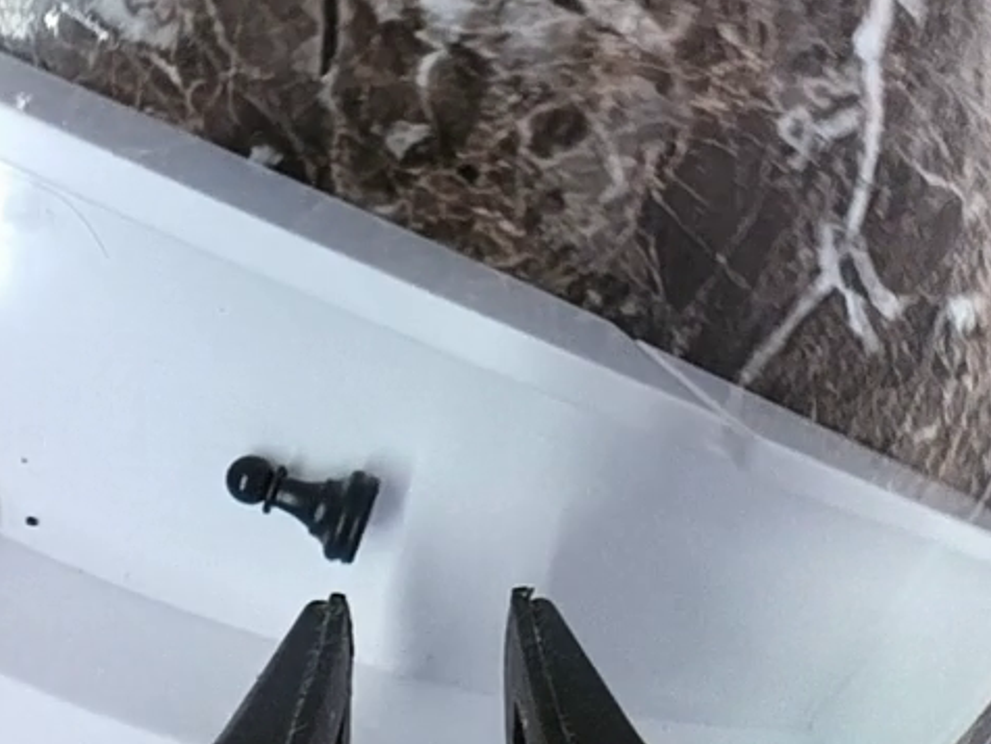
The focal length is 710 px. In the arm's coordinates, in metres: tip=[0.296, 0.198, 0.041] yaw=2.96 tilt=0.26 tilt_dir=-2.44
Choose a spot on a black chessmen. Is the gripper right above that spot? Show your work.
Black chessmen: pixel (332, 507)
Where the gripper would land: (402, 525)
Offset right in the picture: about -0.012 m
Offset up in the picture: about 0.009 m
Picture right, in the arm's axes = (cos(yaw), sin(yaw)) = (cos(2.96), sin(2.96)) = (-0.984, 0.181)
Picture up, in the arm's axes = (-sin(yaw), cos(yaw)) = (-0.181, -0.984)
Move = offset right * picture right + offset up * picture up = -0.012 * (-0.984, 0.181) + 0.009 * (-0.181, -0.984) = (0.010, -0.011) m
Goal = tip + move = (0.296, 0.198) + (0.010, -0.011) = (0.306, 0.187) m
Distance to move = sqrt(0.010^2 + (-0.011)^2) = 0.015 m
Lined up (within 0.02 m)? 0.015 < 0.02, so yes
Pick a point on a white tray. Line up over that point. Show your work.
White tray: pixel (100, 299)
Where the gripper would land: (402, 525)
Offset right in the picture: about -0.047 m
Offset up in the picture: about 0.043 m
Picture right, in the arm's axes = (cos(yaw), sin(yaw)) = (cos(2.96), sin(2.96)) = (-0.984, 0.181)
Picture up, in the arm's axes = (-sin(yaw), cos(yaw)) = (-0.181, -0.984)
Move = offset right * picture right + offset up * picture up = -0.047 * (-0.984, 0.181) + 0.043 * (-0.181, -0.984) = (0.038, -0.051) m
Goal = tip + move = (0.296, 0.198) + (0.038, -0.051) = (0.334, 0.147) m
Distance to move = sqrt(0.038^2 + (-0.051)^2) = 0.064 m
Lined up already (within 0.02 m)? 0.064 >= 0.02, so no
